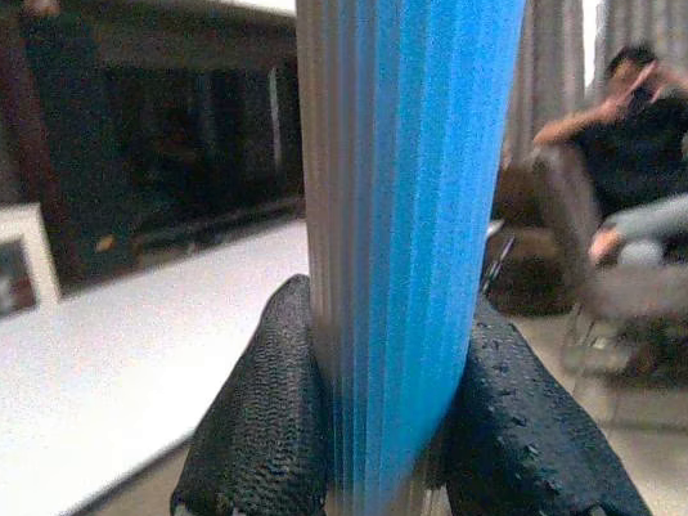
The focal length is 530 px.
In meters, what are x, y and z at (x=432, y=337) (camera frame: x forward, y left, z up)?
(0.064, -0.011, -0.010)

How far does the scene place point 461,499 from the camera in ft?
0.216

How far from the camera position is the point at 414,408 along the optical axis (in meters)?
0.066

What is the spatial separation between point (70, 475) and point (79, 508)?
0.168 feet

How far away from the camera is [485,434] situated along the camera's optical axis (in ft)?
0.200

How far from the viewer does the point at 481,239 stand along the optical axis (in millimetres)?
65

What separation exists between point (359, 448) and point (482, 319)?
0.025m

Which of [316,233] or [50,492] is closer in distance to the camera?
[316,233]

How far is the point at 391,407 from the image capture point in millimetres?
67

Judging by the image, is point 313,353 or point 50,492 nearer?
point 313,353

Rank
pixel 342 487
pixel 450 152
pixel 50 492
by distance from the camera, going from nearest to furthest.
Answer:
pixel 450 152
pixel 342 487
pixel 50 492

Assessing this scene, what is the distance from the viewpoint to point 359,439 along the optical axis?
0.070 metres

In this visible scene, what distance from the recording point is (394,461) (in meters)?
0.070

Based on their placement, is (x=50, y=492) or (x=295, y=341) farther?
(x=50, y=492)

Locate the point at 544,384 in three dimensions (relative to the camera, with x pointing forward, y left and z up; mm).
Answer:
(64, -24, -15)

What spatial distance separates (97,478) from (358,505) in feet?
1.681

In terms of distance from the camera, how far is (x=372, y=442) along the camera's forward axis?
7.0 cm

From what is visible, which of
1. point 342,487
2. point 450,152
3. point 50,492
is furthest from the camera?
point 50,492

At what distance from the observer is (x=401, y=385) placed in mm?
65

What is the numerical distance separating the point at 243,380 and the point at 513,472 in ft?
0.113

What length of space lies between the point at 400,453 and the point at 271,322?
0.026m

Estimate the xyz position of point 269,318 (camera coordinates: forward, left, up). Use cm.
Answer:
(7.9, 1.1, -0.9)
